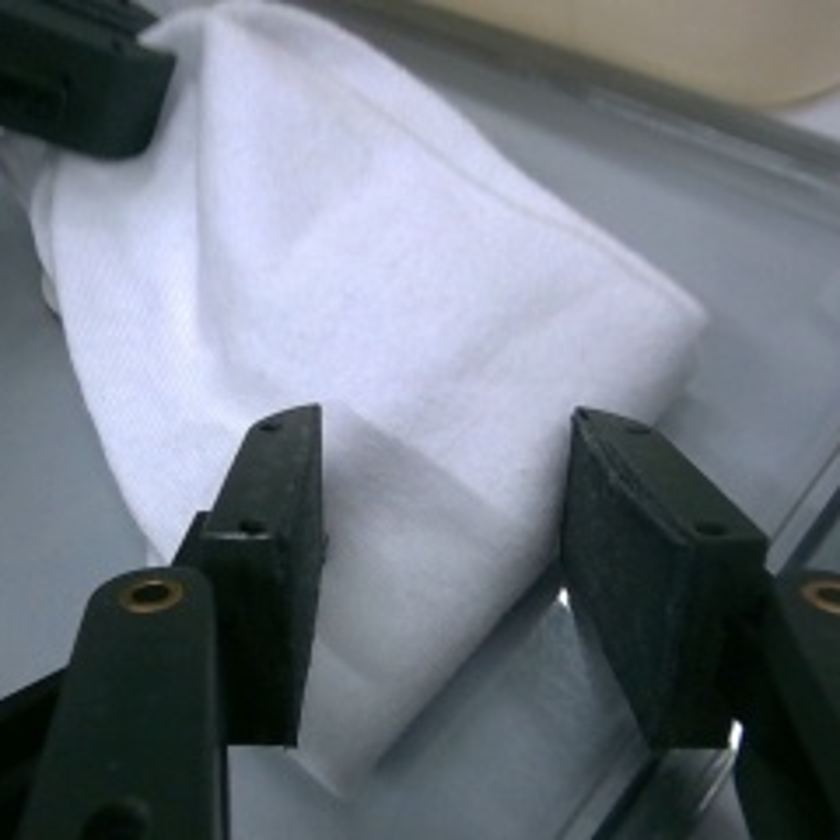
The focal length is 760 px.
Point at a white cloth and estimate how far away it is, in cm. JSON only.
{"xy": [323, 257], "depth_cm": 10.6}
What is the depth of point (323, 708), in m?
0.088
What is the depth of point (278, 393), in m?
0.100
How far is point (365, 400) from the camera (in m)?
0.095
